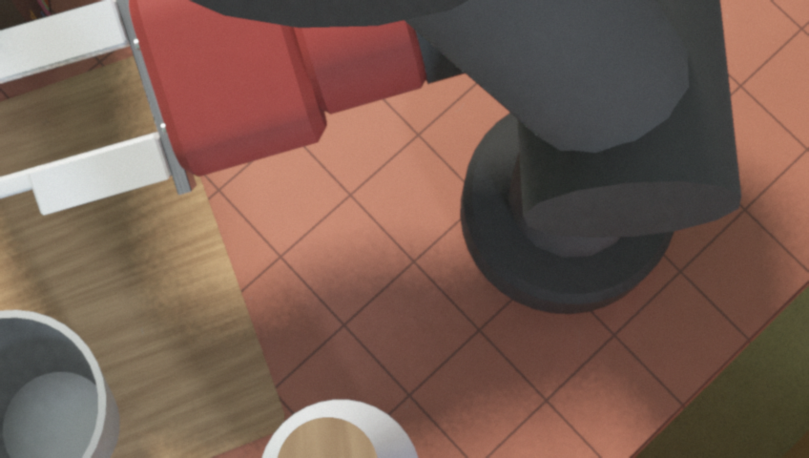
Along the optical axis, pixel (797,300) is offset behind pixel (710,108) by 1.028 m.
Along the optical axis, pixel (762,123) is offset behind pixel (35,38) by 0.149 m.
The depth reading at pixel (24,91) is 0.627 m.
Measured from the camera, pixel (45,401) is 0.583 m away.
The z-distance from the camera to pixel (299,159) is 0.619 m.
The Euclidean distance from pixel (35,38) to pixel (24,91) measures 0.157 m.
